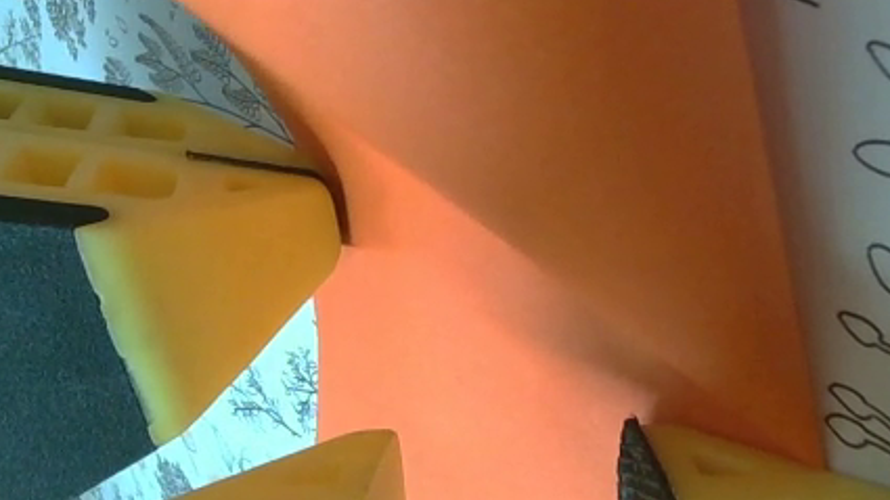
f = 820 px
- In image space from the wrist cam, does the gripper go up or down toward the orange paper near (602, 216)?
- Up.
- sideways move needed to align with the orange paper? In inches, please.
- 0.3 inches to the right, roughly.
